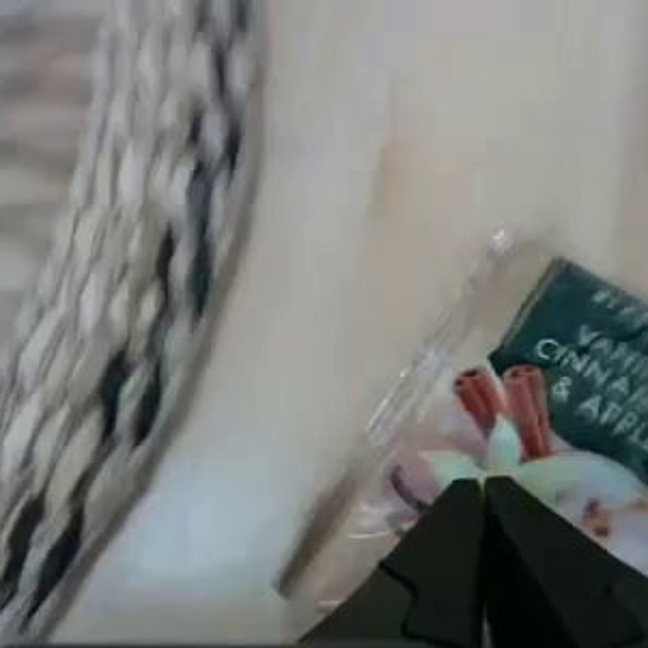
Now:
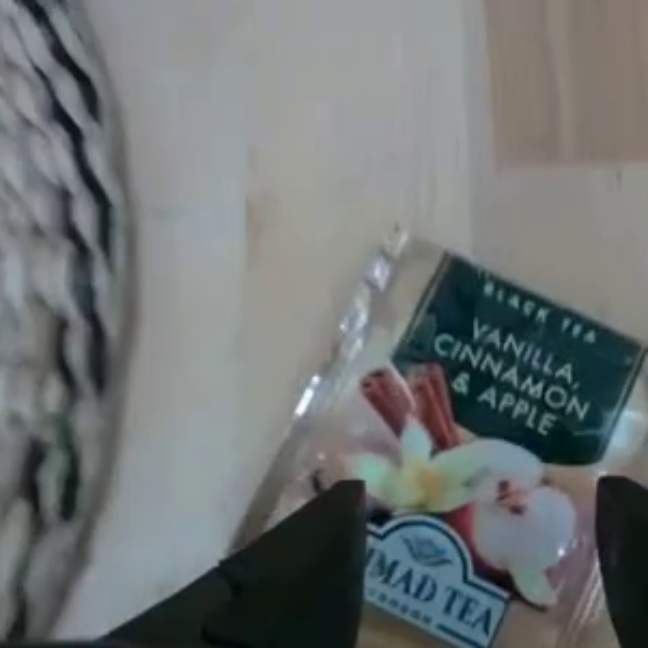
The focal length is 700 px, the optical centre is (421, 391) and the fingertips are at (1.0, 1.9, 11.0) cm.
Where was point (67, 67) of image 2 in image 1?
out of view
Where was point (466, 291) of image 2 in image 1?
[575, 297]
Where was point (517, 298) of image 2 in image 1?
[631, 309]
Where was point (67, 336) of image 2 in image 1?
[174, 250]
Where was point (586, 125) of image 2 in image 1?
out of view
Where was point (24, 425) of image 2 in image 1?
[113, 332]
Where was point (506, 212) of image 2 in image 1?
out of view
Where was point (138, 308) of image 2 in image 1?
[250, 238]
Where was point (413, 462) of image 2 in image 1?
[499, 467]
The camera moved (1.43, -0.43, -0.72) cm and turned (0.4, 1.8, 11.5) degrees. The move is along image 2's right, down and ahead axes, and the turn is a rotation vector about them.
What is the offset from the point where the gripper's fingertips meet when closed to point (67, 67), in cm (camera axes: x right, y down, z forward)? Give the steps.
Same point in image 1: out of view, so can't triangulate
Depth by eye ≈ 14.7 cm
Right of the camera = (x − centre x) × depth ÷ focal length = (67 − 421) × 14.7 ÷ 700 = -7.4 cm
Down from the camera = (y − centre y) × depth ÷ focal length = (67 − 391) × 14.7 ÷ 700 = -6.8 cm
From the fingertips = (right, down, depth) − fingertips = (-7.4, -6.8, 14.7) − (1.0, 1.9, 11.0) = (-8.4, -8.7, 3.7) cm
Is that point where the fingertips would close? no
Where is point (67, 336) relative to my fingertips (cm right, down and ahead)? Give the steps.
Same point in image 1: (174, 250)
Lens distortion: small
Without the rotation = (174, 250) rotated by (-0.4, -1.8, -11.5) degrees = (126, 308)
Shift in x = 126 − 67 = 59 px
Pixels from centre = 126 − 421 = -295 px
Depth = (focal length × move right − pixels from centre × move ahead) ÷ shift = (700 × 1.43 − (-295) × (-0.72)) ÷ 59 = (1001 − 212.4) ÷ 59 = 788.6 ÷ 59 = 13.4 cm
Right of the camera = (x − centre x) × depth ÷ focal length = (67 − 421) × 13.4 ÷ 700 = -6.8 cm
Down from the camera = (y − centre y) × depth ÷ focal length = (336 − 391) × 13.4 ÷ 700 = -1.1 cm
From the fingertips = (right, down, depth) − fingertips = (-6.8, -1.1, 13.4) − (1.0, 1.9, 11.0) = (-7.8, -3.0, 2.4) cm
Is that point where the fingertips would close? no
